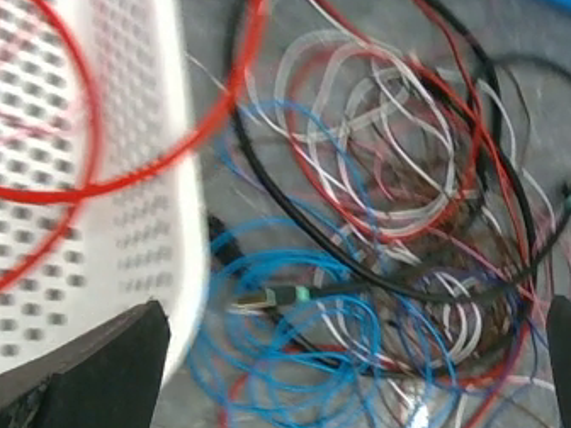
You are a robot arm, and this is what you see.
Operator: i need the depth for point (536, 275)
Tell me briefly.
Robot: Approximately 44.7 centimetres.
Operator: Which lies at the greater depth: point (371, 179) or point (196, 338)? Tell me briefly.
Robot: Probably point (371, 179).
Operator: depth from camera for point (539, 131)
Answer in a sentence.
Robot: Point (539, 131) sits about 51.6 centimetres away.
